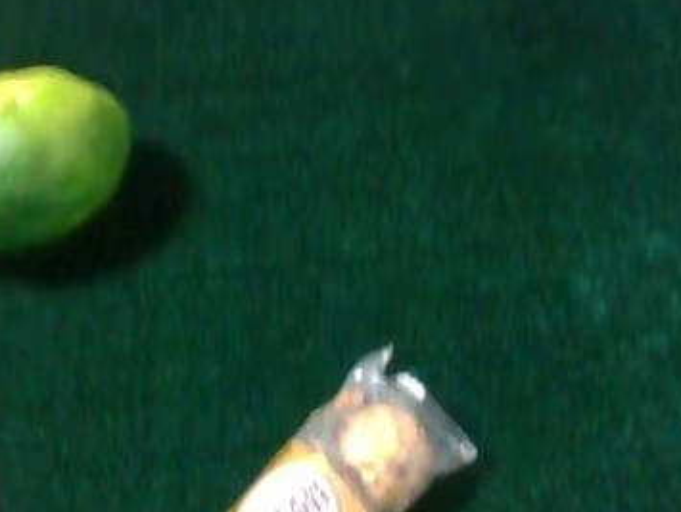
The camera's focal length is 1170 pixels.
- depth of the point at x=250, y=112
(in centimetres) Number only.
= 51.8
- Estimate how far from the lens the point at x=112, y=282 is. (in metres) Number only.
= 0.465
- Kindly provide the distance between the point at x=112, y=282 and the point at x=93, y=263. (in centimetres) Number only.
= 1.3
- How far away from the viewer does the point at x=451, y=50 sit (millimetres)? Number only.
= 533
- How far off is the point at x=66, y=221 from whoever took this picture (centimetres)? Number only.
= 45.9
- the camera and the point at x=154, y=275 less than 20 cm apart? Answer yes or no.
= no
